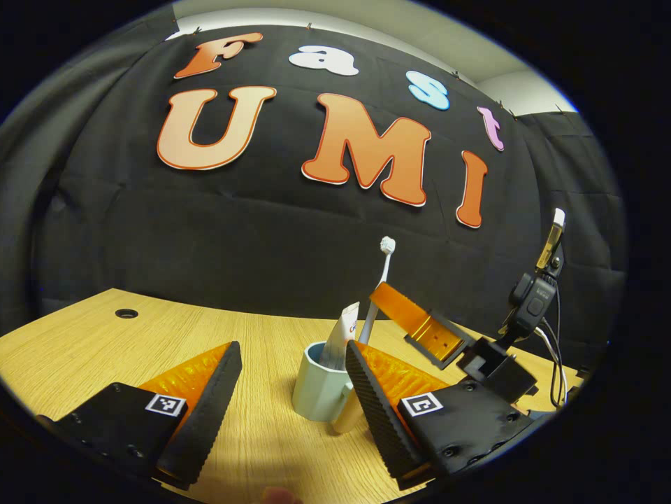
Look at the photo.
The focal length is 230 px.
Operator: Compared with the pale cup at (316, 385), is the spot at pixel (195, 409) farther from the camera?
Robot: No.
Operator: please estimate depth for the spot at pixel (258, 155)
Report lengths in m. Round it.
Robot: 0.50 meters.
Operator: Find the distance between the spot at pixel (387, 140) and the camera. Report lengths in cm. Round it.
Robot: 60 centimeters.
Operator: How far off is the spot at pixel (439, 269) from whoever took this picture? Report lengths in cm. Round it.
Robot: 71 centimeters.
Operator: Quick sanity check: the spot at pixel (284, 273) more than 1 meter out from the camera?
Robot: No.
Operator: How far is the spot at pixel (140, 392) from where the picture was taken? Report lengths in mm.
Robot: 47 millimeters.
